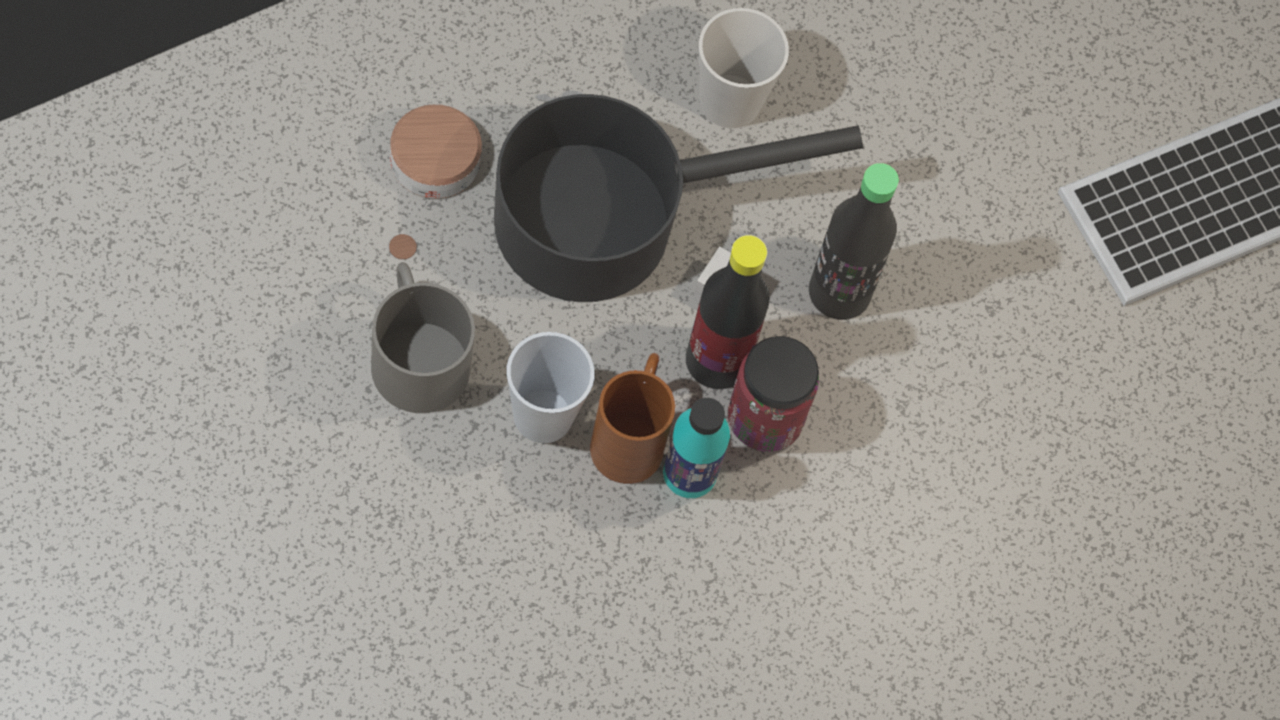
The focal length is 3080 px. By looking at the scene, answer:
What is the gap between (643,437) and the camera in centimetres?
268.1

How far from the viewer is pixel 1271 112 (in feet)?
9.760

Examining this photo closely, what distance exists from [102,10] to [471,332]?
4.581 ft

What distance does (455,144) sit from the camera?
2857 mm

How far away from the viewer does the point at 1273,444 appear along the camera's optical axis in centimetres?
285.2

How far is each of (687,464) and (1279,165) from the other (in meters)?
0.684

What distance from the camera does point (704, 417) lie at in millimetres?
2655

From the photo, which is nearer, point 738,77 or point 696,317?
point 696,317

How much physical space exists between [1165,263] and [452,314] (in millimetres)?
677

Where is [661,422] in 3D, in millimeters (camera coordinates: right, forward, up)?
(19, 2761, -56)

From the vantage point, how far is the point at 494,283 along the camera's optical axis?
9.326 ft

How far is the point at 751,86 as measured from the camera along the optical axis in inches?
111.48

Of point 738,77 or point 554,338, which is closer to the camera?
point 554,338

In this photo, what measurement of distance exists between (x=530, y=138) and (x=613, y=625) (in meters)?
0.467

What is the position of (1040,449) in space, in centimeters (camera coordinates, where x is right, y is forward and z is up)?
(36.8, 282.8, -8.2)

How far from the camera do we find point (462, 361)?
107.02 inches
